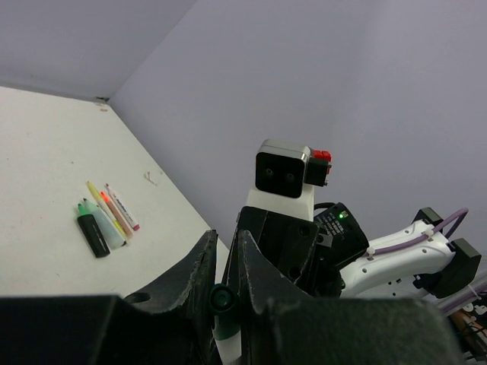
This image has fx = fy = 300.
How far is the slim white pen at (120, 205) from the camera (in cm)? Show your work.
Actual size ≈ 11.2 cm
Edges: (106, 184), (137, 229)
Size in the image = sqrt((137 - 106)^2 + (229 - 184)^2) = 55 px
Distance = focal length * actual size / size in the image = 300 * 11.2 / 55 = 61.1 cm
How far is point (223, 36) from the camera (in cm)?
79.9
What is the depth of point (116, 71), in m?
0.808
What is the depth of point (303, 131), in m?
0.786
